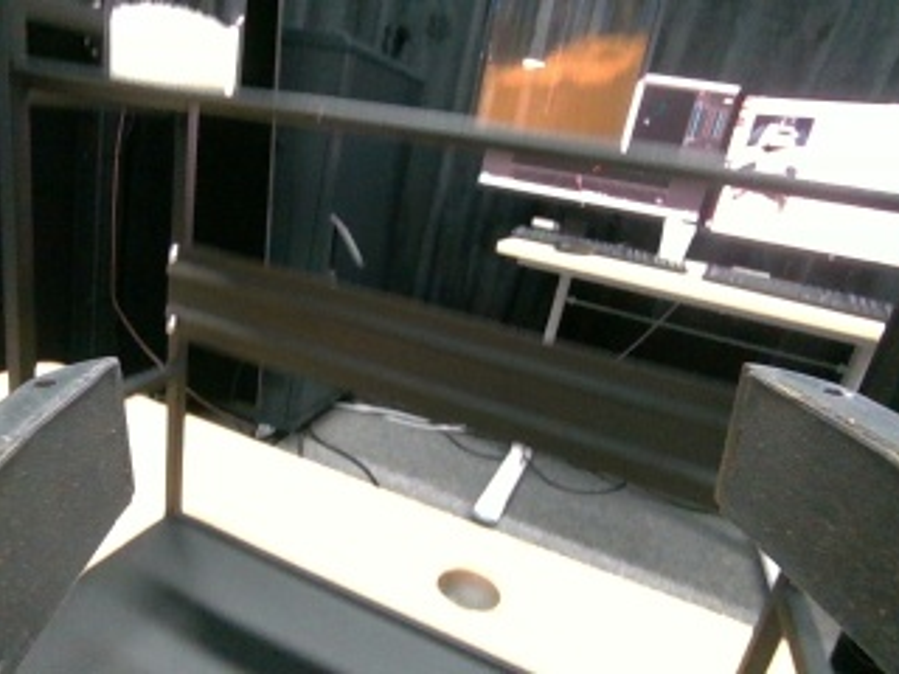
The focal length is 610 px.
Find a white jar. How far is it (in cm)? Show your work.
Location: (172, 35)
Endpoints: (108, 39), (239, 54)
Size in pixels = sqrt((239 - 108)^2 + (54 - 39)^2) = 132 px
True size ≈ 5.5 cm
Distance from the camera = focal length * true size / size in pixels = 610 * 5.5 / 132 = 25.4 cm
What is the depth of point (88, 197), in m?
1.565
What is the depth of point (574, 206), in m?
1.945
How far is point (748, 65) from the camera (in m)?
1.763
